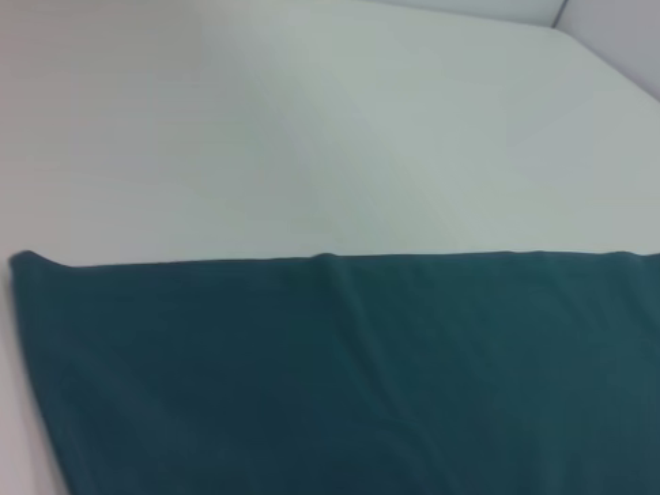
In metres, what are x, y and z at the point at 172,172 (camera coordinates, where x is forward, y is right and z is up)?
(0.544, -0.104, 0.050)

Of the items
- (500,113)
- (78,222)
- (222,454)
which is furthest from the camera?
(500,113)

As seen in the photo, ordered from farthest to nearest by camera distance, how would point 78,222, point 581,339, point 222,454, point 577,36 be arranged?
point 577,36
point 581,339
point 78,222
point 222,454

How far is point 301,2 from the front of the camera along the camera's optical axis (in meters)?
0.89

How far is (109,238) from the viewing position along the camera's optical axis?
0.47 m

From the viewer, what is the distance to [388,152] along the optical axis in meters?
0.67

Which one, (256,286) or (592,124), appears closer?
(256,286)

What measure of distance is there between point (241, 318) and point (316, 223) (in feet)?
0.40

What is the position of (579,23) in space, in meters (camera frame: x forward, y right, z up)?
(1.102, 0.330, 0.298)

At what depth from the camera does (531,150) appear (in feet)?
2.52

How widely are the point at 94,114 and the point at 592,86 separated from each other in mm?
629

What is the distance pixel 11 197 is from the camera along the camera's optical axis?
0.47 metres

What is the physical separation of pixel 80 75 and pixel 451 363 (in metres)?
0.34

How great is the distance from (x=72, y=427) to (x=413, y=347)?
0.657ft

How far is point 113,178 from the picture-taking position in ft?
1.70

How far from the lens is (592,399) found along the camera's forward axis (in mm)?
498

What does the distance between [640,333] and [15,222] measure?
0.41m

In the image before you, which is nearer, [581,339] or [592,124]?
[581,339]

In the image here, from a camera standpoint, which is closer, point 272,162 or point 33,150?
point 33,150

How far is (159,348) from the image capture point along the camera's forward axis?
16.24 inches

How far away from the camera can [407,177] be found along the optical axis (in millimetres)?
646

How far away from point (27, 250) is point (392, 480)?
219 mm

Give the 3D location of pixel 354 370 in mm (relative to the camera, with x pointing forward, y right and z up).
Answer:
(448, 13, -66)
